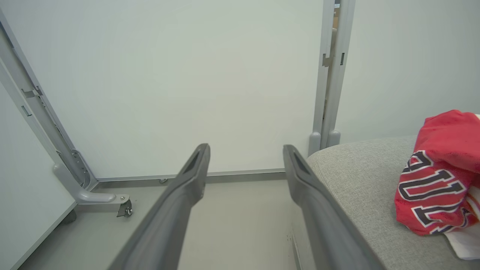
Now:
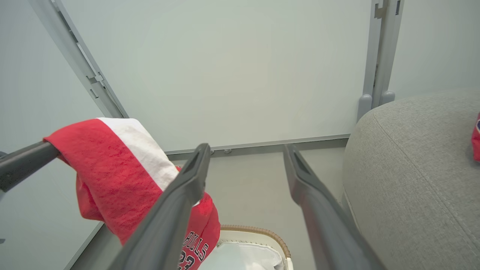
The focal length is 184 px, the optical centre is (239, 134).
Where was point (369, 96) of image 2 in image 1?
[318, 133]
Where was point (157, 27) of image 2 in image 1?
[110, 47]
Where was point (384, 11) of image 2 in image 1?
[330, 61]
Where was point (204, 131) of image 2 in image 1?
[156, 157]
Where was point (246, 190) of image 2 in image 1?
[197, 225]
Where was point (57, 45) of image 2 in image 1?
out of view
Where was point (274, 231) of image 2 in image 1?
out of view
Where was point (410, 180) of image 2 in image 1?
hidden
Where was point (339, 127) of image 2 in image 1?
hidden
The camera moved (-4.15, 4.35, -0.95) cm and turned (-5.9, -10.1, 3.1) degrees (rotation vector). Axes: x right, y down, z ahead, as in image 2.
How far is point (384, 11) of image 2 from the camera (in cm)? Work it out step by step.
Same point in image 1: (330, 61)
Lens distortion: too large to triangulate
Estimated depth ≈ 48.3 cm
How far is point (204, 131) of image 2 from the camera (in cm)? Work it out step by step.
Same point in image 1: (156, 157)
Lens distortion: small
Corrected for the turn = (156, 157) rotated by (5.9, 10.1, -3.1) degrees = (194, 140)
Parallax in x = 194 - 204 = -10 px
Pixels from centre = 194 - 239 = -45 px
Depth = (focal length × move right - pixels from centre × move ahead) / parallax = (184 × (-4.15) - (-45) × (-0.95)) / (-10) = (-763.6 - 42.75) / (-10) = -806.35 / (-10) = 80.6 cm
